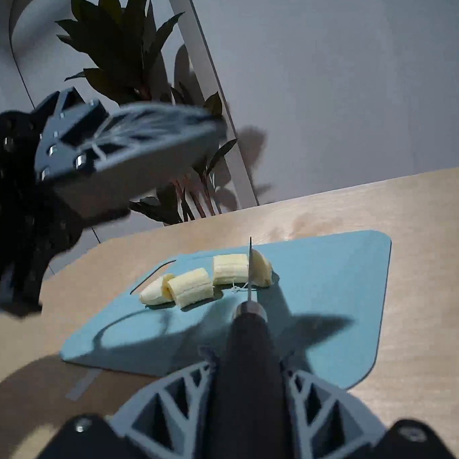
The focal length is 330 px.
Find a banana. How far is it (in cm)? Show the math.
Position in the image: (191, 287)
Opposite edges: (171, 294), (211, 281)
Span in pixels = √((211 − 171)² + (294 − 281)²) = 42 px
True span ≈ 3.5 cm
Depth = focal length × true span / span in pixels = 330 × 3.5 / 42 = 27.5 cm
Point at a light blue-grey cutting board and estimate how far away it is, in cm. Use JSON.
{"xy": [322, 301], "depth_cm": 23.1}
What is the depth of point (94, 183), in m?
0.142
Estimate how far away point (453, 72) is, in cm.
100.4
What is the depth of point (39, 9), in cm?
154.9
